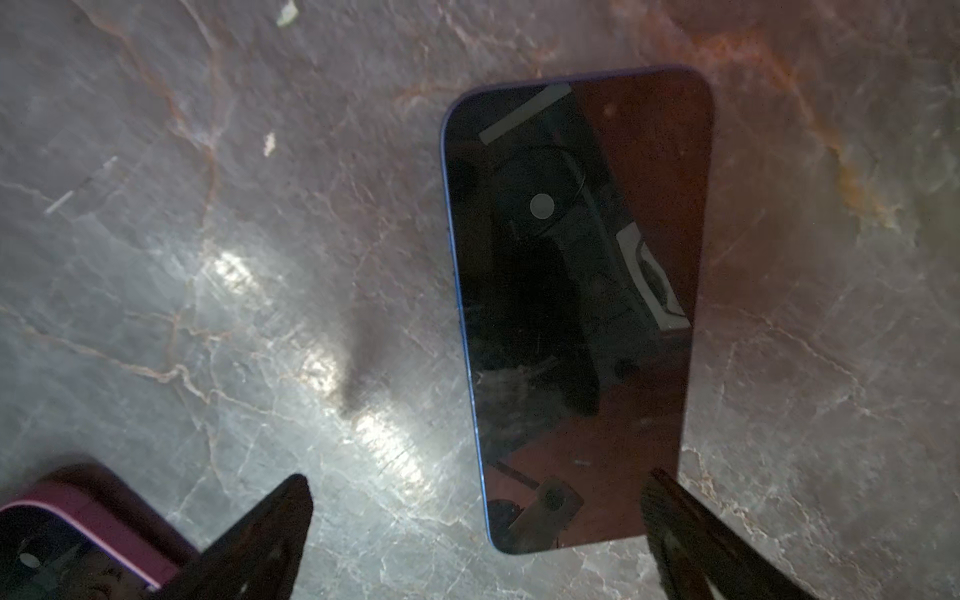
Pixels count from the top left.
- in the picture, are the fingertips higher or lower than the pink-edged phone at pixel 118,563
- higher
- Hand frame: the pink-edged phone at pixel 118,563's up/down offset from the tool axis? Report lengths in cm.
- down: 3.5 cm
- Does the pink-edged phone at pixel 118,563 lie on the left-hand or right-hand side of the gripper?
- left
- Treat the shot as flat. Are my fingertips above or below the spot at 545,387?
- below
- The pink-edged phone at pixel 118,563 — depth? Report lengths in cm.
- 11.0 cm
